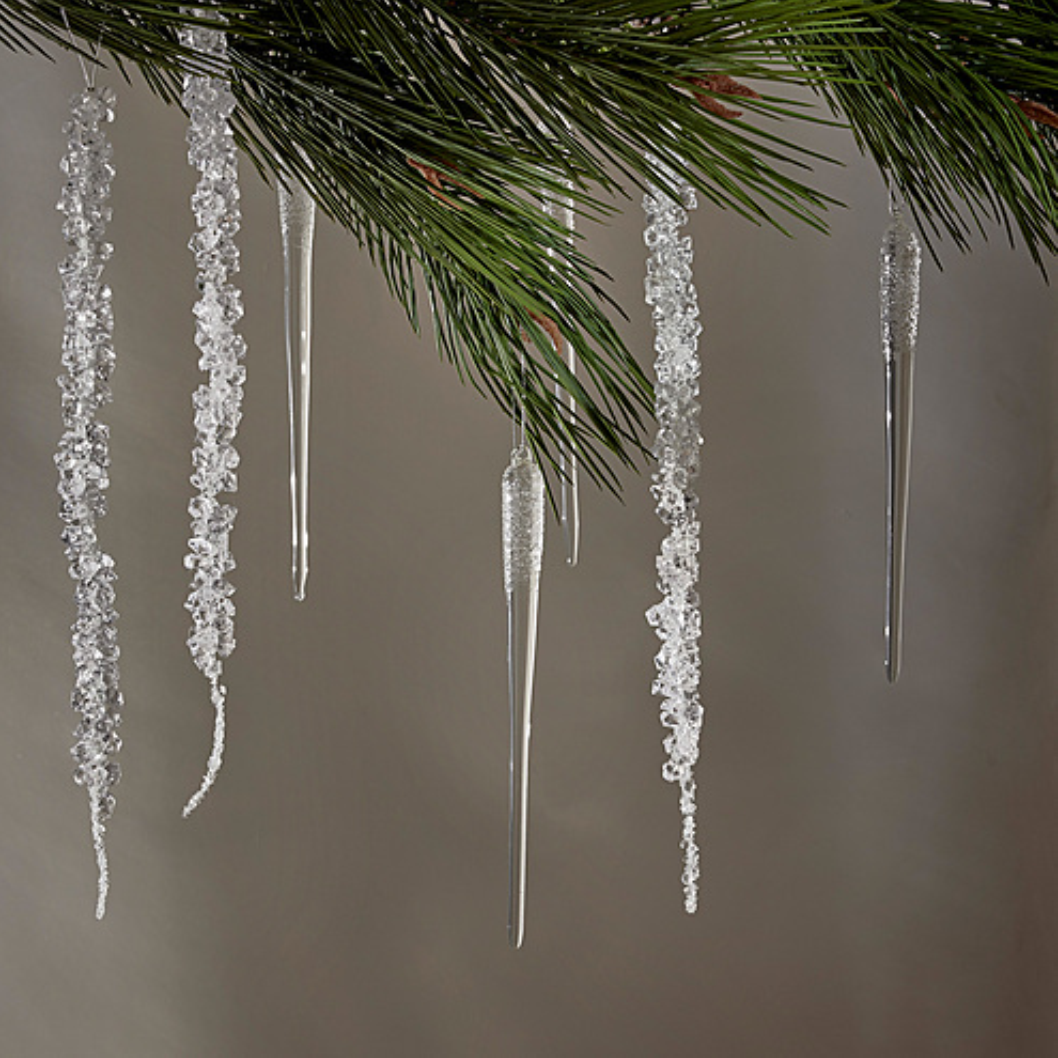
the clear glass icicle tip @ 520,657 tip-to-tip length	13.5 centimetres
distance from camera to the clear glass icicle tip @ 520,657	59.3 centimetres
